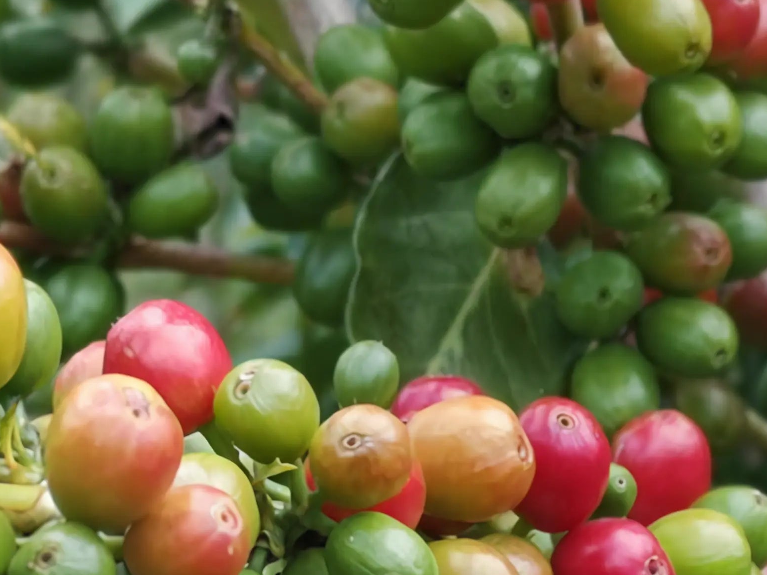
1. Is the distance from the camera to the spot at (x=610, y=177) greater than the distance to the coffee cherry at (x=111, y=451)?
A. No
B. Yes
B.
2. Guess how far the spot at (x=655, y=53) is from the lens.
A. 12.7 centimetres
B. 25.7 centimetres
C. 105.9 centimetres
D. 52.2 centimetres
B.
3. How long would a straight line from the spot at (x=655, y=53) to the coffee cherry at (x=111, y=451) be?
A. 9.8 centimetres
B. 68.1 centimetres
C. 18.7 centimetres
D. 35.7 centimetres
A.
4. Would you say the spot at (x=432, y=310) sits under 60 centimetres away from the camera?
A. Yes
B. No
A.
